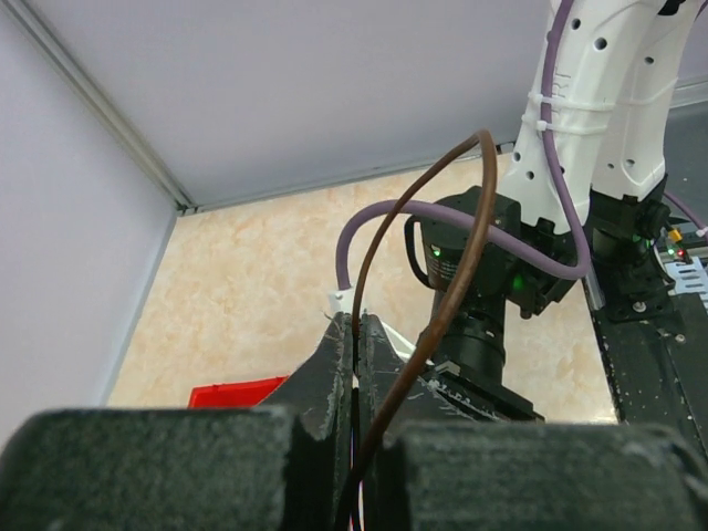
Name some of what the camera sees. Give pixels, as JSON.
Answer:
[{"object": "single brown cable", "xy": [478, 238]}]

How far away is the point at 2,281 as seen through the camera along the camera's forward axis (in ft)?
2.101

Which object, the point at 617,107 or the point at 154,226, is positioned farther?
the point at 154,226

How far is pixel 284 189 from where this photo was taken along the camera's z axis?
3.045 feet

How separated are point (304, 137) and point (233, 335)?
1.252 feet

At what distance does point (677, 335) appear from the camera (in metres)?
0.520

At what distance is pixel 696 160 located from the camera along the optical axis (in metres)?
0.652

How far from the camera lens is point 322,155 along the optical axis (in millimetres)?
909

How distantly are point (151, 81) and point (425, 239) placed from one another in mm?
687

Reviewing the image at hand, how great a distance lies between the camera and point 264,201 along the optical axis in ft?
2.978

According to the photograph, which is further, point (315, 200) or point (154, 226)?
point (154, 226)

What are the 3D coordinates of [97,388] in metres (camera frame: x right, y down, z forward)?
(-0.408, 0.197, 0.759)

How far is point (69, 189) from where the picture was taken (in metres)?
0.761

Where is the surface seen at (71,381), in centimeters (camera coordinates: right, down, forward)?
(-42.8, 17.5, 72.0)

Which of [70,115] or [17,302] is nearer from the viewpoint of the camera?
[17,302]

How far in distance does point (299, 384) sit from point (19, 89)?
0.831m

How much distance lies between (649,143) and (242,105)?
63.2 centimetres

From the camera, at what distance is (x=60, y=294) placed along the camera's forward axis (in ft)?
2.363
